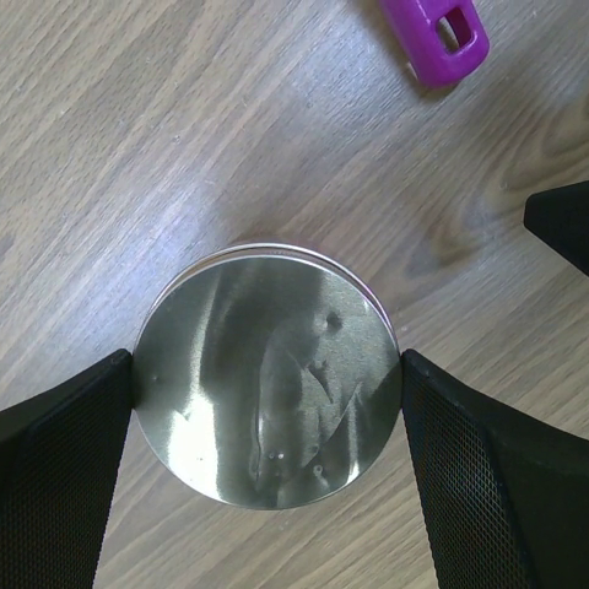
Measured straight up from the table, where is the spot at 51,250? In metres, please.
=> 0.000m
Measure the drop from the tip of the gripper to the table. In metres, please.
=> 0.060m
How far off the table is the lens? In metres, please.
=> 0.199m
